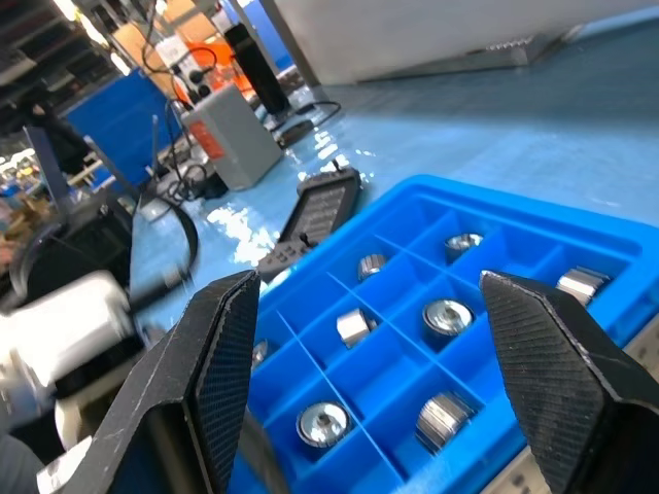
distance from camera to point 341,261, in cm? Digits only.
34.8
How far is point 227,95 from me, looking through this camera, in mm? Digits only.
751
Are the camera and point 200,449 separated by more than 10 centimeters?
No
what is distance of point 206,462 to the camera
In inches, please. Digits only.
2.6
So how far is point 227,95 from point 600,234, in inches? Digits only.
27.1
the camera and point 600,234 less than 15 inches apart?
Yes
